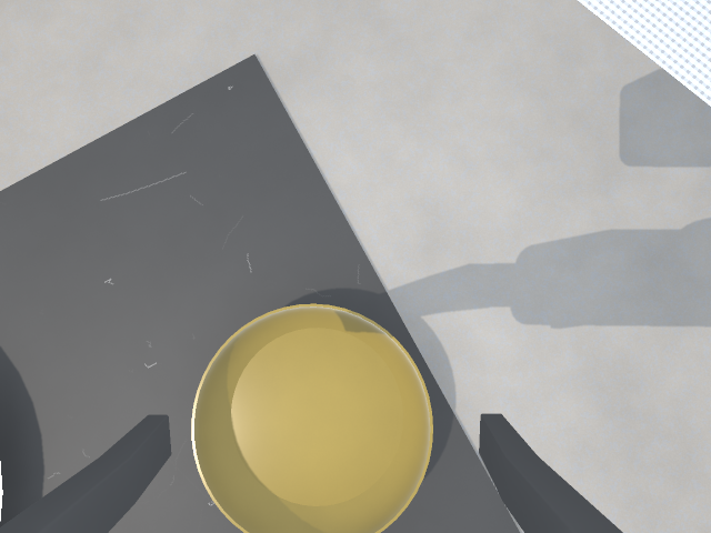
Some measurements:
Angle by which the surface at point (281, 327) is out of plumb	42°
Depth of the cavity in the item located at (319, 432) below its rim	2.0 centimetres
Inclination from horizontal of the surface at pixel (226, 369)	56°
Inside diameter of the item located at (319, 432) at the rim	11.1 centimetres
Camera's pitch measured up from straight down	6°
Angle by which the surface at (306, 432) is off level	0°
